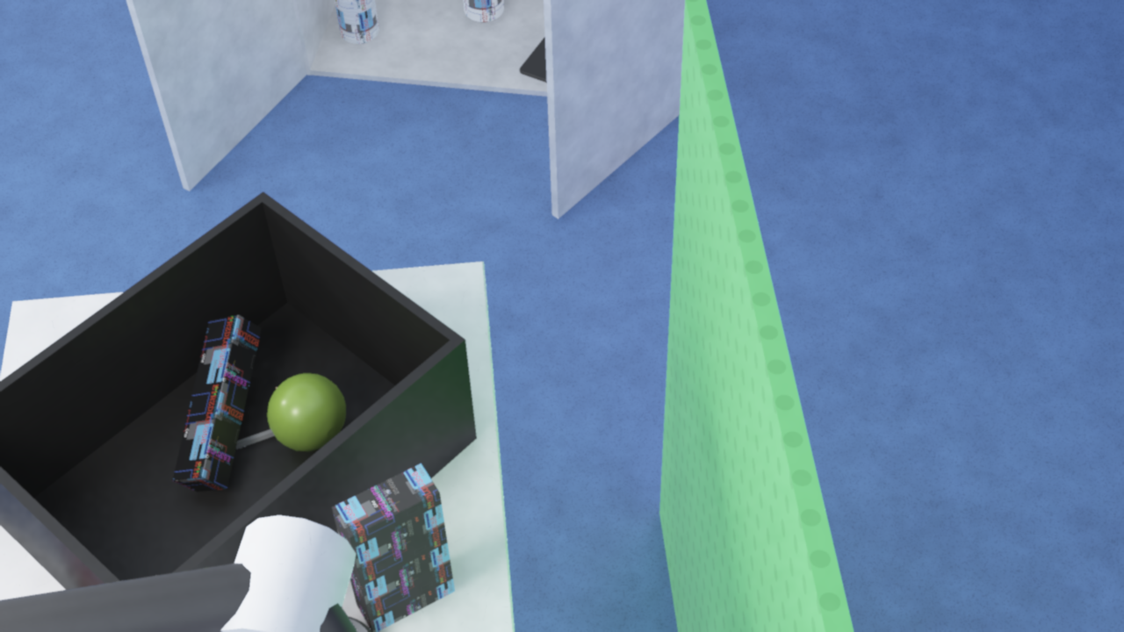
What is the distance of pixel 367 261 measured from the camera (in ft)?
8.583

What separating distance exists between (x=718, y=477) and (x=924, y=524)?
77.1 cm

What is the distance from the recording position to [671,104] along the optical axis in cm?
276.9

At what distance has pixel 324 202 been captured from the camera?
8.869 ft

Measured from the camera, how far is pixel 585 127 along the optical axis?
2.572m

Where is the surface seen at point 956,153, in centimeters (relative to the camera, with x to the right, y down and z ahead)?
(69.3, -28.6, 274.4)

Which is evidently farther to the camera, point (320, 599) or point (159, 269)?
point (159, 269)

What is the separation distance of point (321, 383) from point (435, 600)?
0.830 feet

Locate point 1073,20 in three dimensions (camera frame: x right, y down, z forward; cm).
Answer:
(96.7, -55.9, 295.6)

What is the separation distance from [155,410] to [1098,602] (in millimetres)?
1326

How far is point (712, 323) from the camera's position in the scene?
61.20 inches

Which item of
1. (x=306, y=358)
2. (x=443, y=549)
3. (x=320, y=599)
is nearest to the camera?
(x=320, y=599)

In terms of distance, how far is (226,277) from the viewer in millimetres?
1662

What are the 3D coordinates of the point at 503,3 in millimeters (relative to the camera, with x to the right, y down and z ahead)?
(-111, -596, 2976)

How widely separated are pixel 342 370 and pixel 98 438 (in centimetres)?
26.5

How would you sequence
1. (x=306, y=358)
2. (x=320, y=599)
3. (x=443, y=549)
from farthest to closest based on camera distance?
(x=306, y=358) > (x=443, y=549) > (x=320, y=599)

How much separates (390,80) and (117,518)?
144.9 centimetres

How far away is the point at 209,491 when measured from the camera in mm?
1613

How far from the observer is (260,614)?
1014mm

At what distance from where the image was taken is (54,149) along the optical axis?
2.799 meters

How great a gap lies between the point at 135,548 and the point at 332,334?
0.318 meters

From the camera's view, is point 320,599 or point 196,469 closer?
point 320,599
